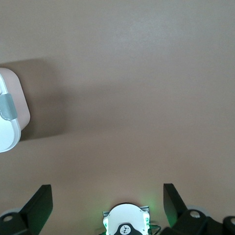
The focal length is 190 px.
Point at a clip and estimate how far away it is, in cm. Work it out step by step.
Location: (6, 106)
Opposite edges: (2, 94), (10, 120)
Size in pixels = √((10 - 2)² + (120 - 94)²) = 27 px
Physical size ≈ 6.6 cm
Depth = focal length · physical size / size in pixels = 190 · 6.6 / 27 = 46.4 cm
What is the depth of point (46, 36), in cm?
55.2
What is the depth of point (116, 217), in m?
0.712
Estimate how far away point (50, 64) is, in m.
0.575
